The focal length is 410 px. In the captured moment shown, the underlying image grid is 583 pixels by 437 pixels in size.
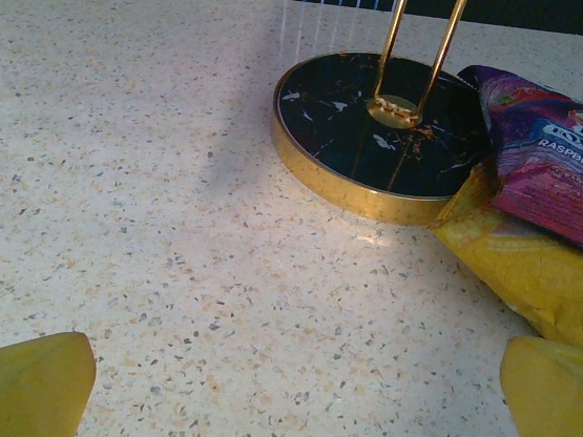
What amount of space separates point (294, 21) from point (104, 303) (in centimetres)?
30.8

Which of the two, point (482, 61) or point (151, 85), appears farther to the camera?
point (482, 61)

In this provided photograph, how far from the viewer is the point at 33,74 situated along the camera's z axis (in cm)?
27.8

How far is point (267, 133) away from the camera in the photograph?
0.859ft

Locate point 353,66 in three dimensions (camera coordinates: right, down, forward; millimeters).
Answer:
(44, -109, 290)

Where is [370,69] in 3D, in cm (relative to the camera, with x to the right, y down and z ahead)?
(5.6, -10.6, 28.9)

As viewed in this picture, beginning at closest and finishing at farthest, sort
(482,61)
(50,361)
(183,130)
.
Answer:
(50,361) < (183,130) < (482,61)

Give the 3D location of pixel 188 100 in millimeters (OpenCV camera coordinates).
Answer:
(-70, -81, 277)

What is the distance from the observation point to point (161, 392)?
15.5cm

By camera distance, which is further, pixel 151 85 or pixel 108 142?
pixel 151 85

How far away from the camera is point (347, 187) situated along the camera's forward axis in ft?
0.698

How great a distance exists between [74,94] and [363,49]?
235 mm

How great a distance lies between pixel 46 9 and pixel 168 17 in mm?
101

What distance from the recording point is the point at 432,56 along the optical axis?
0.360 m

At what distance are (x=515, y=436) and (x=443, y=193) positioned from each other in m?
0.111

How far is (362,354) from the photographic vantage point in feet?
0.570

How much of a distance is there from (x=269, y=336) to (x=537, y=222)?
120 mm

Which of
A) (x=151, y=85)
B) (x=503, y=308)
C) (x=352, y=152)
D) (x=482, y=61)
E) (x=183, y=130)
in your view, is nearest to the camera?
(x=503, y=308)

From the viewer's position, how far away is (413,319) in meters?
0.187

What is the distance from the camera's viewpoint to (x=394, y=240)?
216 mm

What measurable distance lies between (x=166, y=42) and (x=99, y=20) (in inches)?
2.67

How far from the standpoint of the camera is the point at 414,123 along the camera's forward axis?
0.828 feet

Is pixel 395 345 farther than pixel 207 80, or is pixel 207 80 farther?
pixel 207 80
